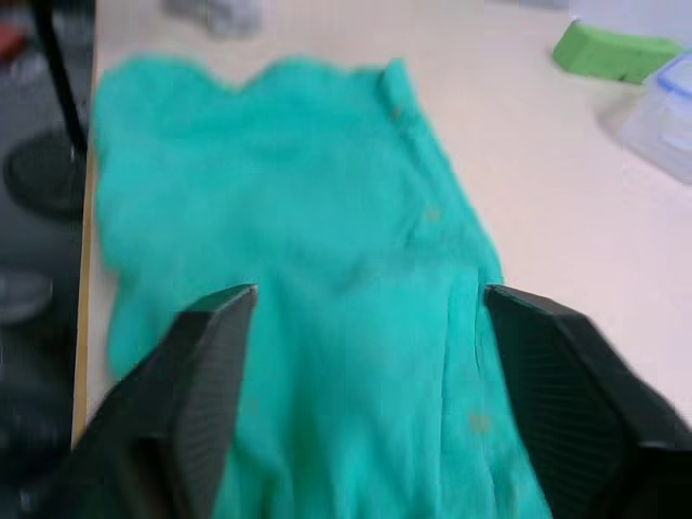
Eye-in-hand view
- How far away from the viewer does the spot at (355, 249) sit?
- The camera is 23.3 centimeters from the spot at (355, 249).
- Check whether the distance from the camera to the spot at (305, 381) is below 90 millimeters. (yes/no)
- no
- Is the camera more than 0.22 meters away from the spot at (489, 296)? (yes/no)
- no
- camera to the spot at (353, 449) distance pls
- Close to 14.9 centimeters.
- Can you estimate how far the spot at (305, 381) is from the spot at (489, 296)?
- Just about 8.7 centimeters.
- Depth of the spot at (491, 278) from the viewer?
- I'd estimate 25.0 centimeters.
